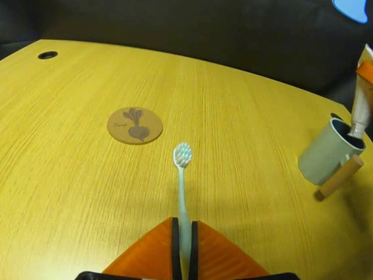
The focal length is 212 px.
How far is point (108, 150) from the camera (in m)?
0.265
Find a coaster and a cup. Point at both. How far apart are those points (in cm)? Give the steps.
Coaster: pixel (134, 125), depth ≈ 30.8 cm
Cup: pixel (329, 152), depth ≈ 25.8 cm
Difference in the image plane ≈ 28.6 cm
Depth difference = 30.8 - 25.8 = 5.0 cm
Total distance = sqrt(difference in the image plane^2 + depth difference^2) = sqrt(28.6^2 + 5.0^2) = 29.0 cm
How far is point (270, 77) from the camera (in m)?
0.609
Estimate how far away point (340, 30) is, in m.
0.447
